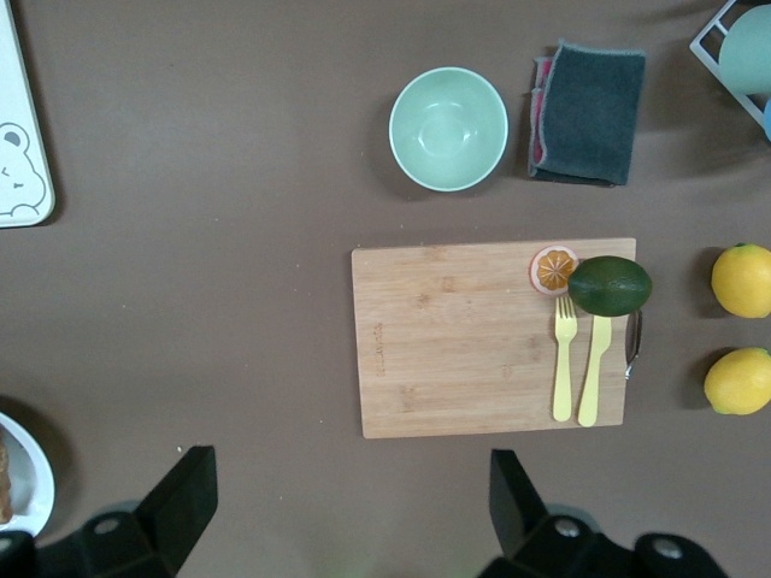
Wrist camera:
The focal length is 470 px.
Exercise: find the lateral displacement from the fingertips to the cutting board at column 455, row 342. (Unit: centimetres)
Compared with the fingertips, the cutting board at column 455, row 342 sits off to the side by 9.5 cm to the right.
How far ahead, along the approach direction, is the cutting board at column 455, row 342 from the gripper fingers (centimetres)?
To be level with the cutting board at column 455, row 342, the gripper must still advance 39.1 cm.
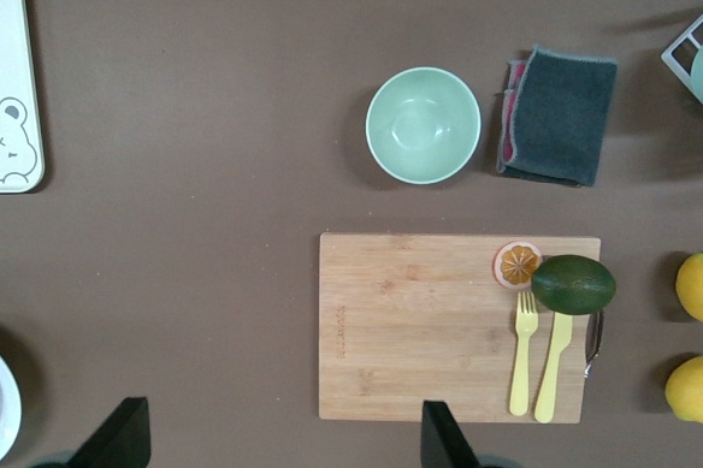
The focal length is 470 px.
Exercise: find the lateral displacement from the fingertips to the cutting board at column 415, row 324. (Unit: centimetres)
Compared with the fingertips, the cutting board at column 415, row 324 sits off to the side by 13.0 cm to the right.
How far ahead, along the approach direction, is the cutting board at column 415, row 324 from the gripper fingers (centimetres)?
To be level with the cutting board at column 415, row 324, the gripper must still advance 39.4 cm.
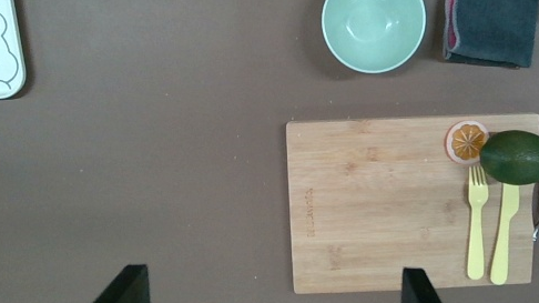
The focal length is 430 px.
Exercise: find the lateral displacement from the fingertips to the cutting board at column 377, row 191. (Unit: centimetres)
Compared with the fingertips, the cutting board at column 377, row 191 sits off to the side by 10.7 cm to the right.
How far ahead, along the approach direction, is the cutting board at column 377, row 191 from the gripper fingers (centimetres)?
To be level with the cutting board at column 377, row 191, the gripper must still advance 39.6 cm.
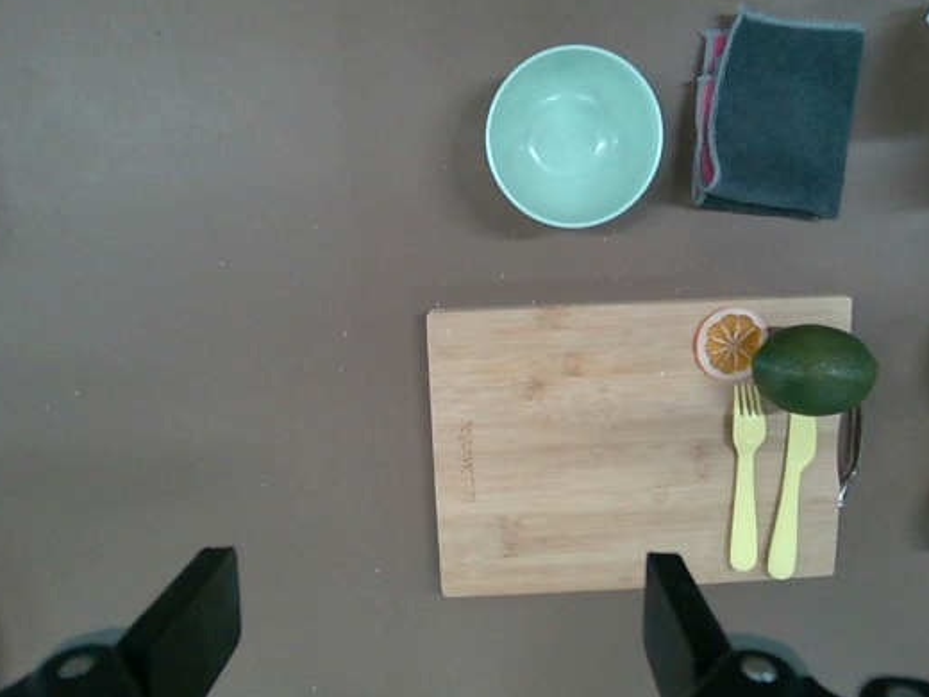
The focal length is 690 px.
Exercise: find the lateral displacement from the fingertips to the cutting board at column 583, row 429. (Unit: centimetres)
Compared with the fingertips, the cutting board at column 583, row 429 sits off to the side by 8.5 cm to the right.
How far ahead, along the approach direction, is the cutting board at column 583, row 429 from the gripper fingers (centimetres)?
To be level with the cutting board at column 583, row 429, the gripper must still advance 37.4 cm.
